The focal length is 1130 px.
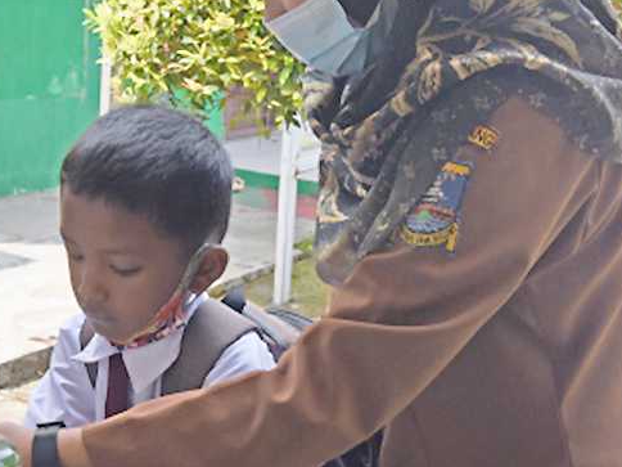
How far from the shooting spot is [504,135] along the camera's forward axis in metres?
1.19

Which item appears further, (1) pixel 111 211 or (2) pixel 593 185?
(1) pixel 111 211

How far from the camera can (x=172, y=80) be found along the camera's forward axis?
163 inches

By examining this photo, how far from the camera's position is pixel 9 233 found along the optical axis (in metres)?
6.31

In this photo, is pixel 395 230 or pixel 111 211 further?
pixel 111 211

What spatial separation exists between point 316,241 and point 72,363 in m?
0.46

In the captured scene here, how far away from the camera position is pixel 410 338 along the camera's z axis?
45.8 inches

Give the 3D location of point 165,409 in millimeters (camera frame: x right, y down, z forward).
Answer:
(-160, 193, 1224)

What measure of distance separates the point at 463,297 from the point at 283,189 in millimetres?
4347

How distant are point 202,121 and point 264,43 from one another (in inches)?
88.8

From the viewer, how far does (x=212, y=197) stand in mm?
1546

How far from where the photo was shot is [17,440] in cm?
125

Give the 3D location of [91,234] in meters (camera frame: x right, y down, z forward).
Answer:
(-0.29, 0.00, 1.48)

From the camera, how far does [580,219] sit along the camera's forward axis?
4.12 feet

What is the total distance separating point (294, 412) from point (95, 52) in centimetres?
666

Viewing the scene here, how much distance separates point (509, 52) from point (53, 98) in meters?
6.40

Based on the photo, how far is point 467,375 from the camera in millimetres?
1284

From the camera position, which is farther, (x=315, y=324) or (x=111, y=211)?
(x=111, y=211)

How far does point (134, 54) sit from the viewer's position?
415 centimetres

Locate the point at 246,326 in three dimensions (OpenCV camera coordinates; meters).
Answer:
(-0.09, 0.13, 1.63)

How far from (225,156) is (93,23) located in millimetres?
3439
